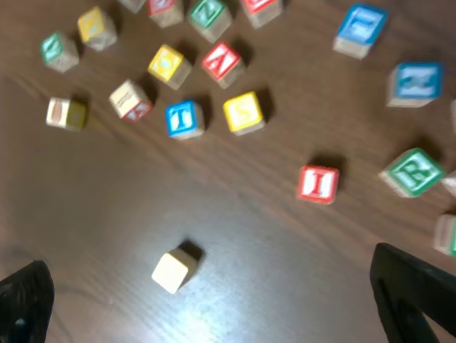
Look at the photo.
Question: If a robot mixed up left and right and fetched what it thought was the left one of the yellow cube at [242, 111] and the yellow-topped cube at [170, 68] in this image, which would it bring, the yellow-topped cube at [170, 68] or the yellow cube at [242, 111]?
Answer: the yellow cube

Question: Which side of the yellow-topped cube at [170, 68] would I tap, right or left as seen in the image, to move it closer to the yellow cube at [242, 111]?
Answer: left

